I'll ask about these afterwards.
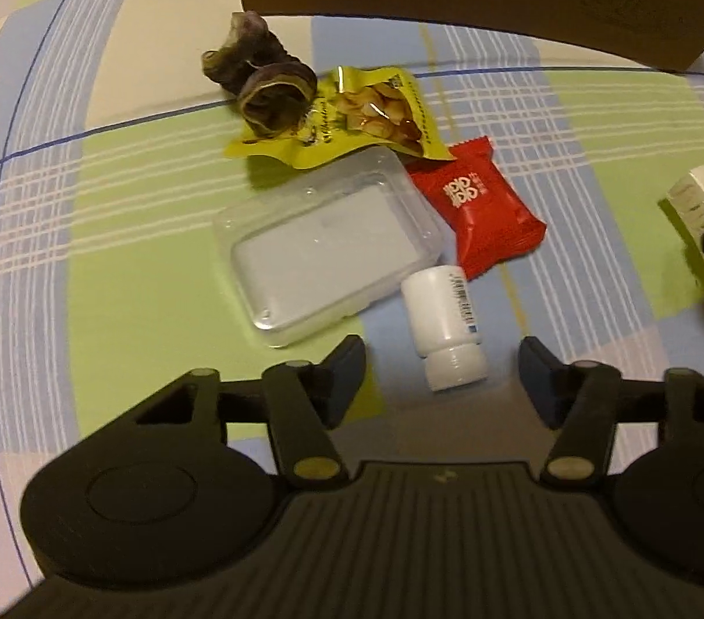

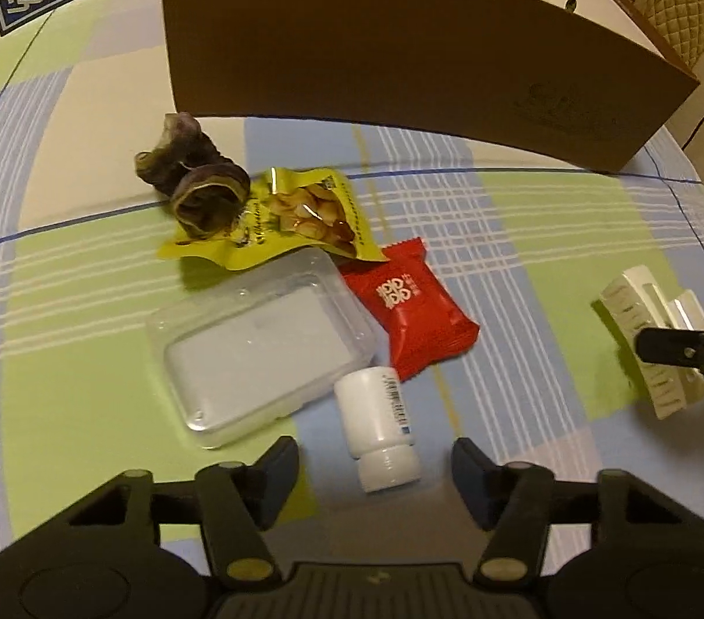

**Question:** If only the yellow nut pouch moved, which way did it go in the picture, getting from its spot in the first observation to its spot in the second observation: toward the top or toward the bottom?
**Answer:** toward the bottom

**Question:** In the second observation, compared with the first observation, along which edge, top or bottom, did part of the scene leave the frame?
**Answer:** bottom

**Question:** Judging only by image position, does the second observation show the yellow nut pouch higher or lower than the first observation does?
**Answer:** lower

